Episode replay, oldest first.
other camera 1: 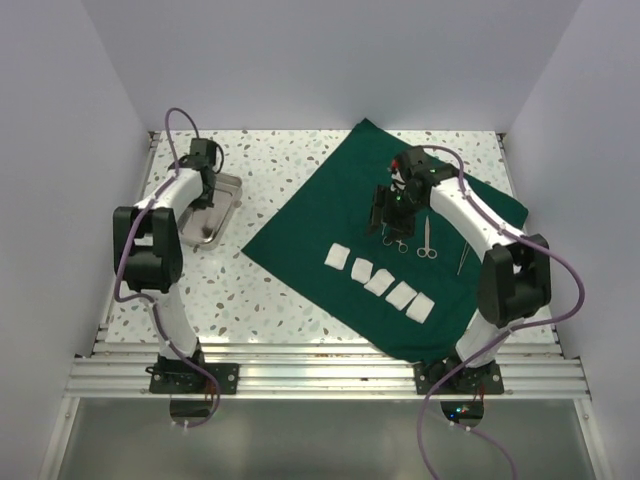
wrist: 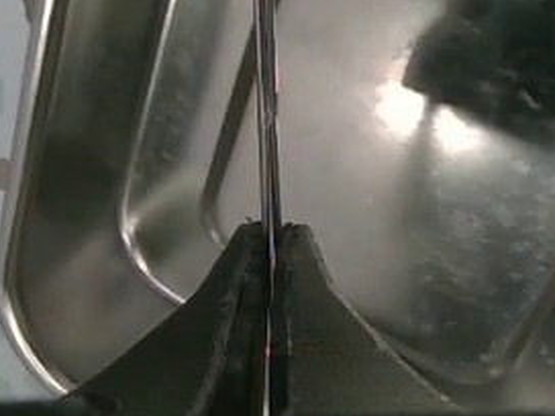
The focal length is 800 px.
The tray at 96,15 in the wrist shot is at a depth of 18.7 cm.
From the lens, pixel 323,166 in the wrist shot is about 20.6 cm away.
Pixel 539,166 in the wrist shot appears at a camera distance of 18.0 cm.
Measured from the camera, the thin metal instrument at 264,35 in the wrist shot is 19.3 cm away.
